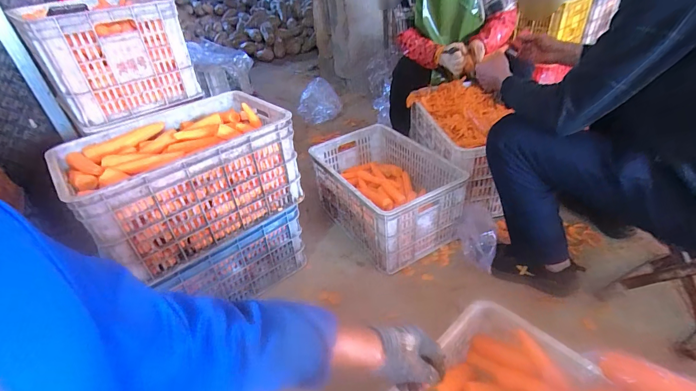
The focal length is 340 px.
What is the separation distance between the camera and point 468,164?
1147 mm

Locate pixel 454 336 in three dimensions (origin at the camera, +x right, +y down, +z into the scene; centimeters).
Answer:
(19.9, 26.3, 63.4)

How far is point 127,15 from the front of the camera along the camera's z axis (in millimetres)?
936

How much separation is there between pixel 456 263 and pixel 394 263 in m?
0.21

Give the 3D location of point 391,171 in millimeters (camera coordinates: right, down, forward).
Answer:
(174, -96, 1368)

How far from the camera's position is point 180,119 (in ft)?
3.44

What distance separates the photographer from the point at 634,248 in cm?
113.9

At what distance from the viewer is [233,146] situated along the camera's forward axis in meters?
0.82

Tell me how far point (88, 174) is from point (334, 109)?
150.0 cm

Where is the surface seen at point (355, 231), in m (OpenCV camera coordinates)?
(0.028, 0.132, 1.239)

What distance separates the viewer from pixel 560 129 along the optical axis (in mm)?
730

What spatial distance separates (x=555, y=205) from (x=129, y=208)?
1.00 meters

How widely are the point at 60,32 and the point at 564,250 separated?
141.4 cm

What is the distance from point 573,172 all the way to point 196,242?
0.92 meters

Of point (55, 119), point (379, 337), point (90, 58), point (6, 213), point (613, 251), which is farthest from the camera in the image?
point (55, 119)

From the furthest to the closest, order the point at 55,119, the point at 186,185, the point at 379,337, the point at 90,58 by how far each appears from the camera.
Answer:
the point at 55,119, the point at 90,58, the point at 186,185, the point at 379,337

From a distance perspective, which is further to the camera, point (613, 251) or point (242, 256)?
point (613, 251)

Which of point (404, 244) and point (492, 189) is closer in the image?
point (404, 244)

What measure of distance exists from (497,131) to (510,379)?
570mm

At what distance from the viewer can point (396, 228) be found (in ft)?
3.37

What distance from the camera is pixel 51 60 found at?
2.885 ft

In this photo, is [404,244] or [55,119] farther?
[55,119]
